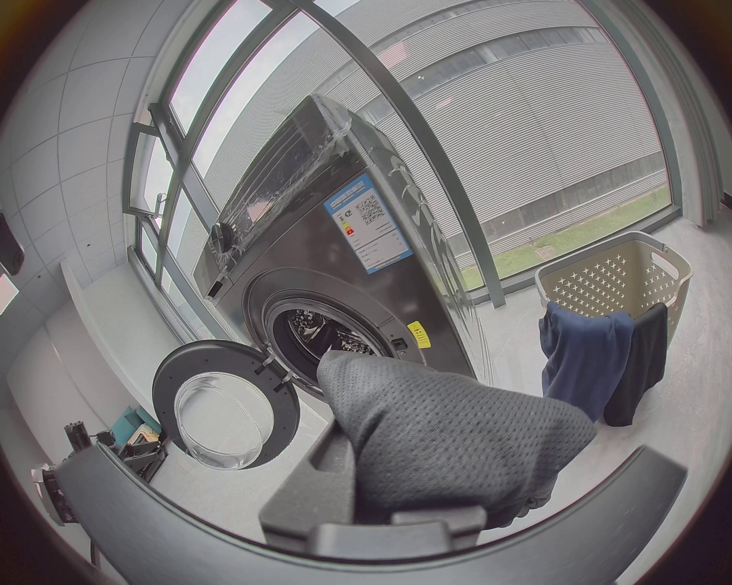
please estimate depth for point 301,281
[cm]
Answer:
32.9 centimeters
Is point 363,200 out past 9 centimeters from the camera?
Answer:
yes
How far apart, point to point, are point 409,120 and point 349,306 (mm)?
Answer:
763 millimeters
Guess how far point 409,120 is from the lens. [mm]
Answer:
603 millimeters
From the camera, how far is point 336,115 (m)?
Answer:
0.181 meters
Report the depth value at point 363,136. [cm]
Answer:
22.9 centimeters
